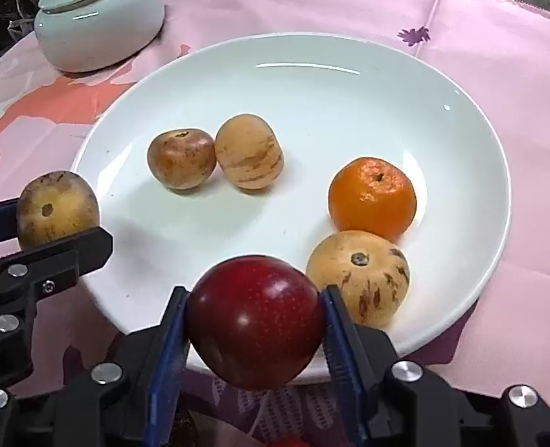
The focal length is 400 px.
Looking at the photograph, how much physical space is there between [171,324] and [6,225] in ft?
0.368

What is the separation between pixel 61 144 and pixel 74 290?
136mm

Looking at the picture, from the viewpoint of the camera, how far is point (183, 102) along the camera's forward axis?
0.907 feet

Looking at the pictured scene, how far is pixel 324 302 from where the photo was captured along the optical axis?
0.371 feet

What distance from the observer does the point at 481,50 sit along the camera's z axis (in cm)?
29.3

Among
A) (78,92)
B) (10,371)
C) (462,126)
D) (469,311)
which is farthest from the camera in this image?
(78,92)

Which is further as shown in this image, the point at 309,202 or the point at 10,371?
the point at 309,202

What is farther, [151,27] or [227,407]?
[151,27]

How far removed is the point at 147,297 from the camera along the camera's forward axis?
0.191 m

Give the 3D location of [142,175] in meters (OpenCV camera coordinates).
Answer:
(-0.085, -0.031, 0.246)

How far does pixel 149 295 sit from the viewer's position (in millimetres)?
193

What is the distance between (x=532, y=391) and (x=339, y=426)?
0.109m

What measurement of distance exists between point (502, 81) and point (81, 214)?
0.310 m

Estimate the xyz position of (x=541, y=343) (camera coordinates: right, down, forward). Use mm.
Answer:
(137, 63, 165)

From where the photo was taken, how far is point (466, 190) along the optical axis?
0.206 m

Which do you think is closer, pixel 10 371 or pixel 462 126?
pixel 10 371

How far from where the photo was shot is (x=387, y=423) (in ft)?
0.224

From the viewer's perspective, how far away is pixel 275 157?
0.210 m

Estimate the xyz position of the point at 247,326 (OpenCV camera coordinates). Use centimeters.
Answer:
(-0.7, 2.6, 9.7)

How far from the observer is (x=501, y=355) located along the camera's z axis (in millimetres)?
166

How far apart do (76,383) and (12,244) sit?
20.9cm

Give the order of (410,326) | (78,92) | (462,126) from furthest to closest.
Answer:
(78,92), (462,126), (410,326)

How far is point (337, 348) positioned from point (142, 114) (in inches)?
8.97
